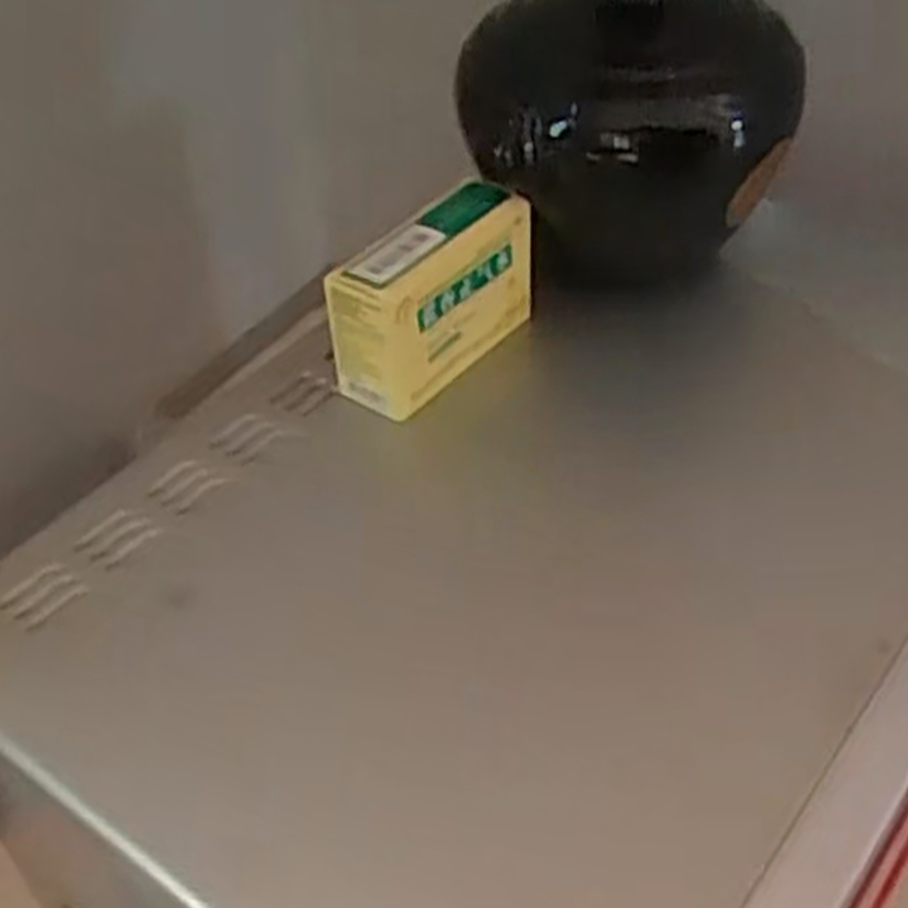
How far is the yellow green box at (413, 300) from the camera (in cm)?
54.8
